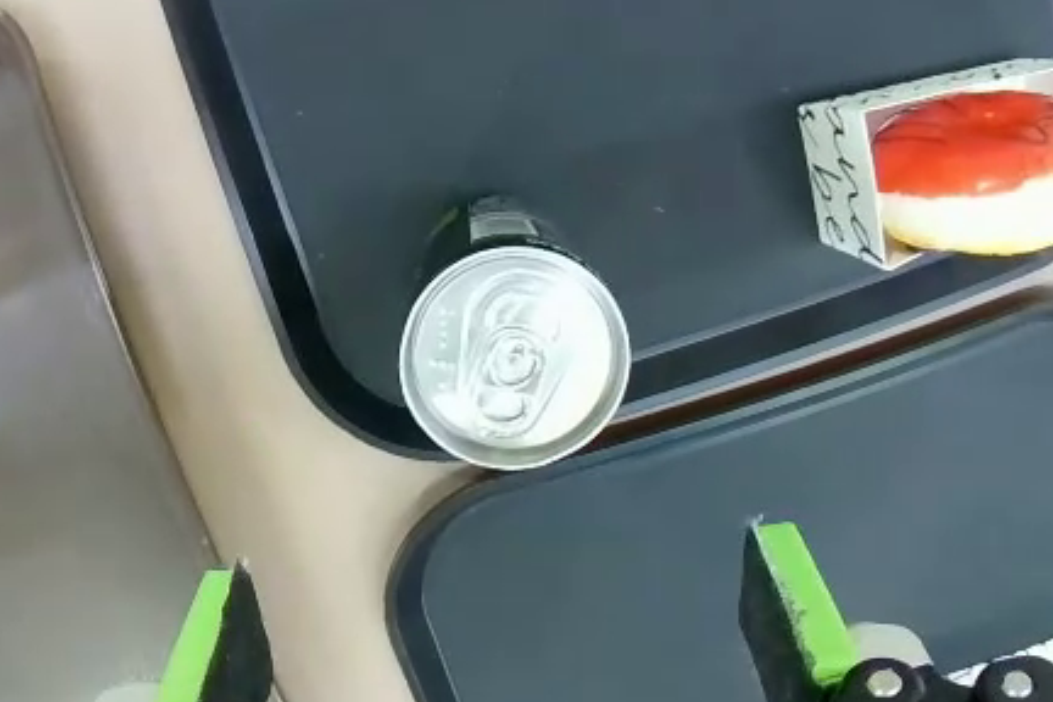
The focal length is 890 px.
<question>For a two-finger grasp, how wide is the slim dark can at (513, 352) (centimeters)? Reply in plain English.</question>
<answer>To fit around the slim dark can at (513, 352), the fingers should spread 5.2 cm.</answer>
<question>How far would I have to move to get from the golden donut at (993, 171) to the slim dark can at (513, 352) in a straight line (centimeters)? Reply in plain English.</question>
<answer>Going straight from the golden donut at (993, 171) to the slim dark can at (513, 352) covers 14.8 cm.</answer>
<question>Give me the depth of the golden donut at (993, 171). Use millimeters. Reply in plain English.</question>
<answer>Seen from the camera, the golden donut at (993, 171) lies at a depth of 210 mm.</answer>
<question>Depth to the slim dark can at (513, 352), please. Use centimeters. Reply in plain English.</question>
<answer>In camera coordinates, the slim dark can at (513, 352) has a depth of 19.3 cm.</answer>
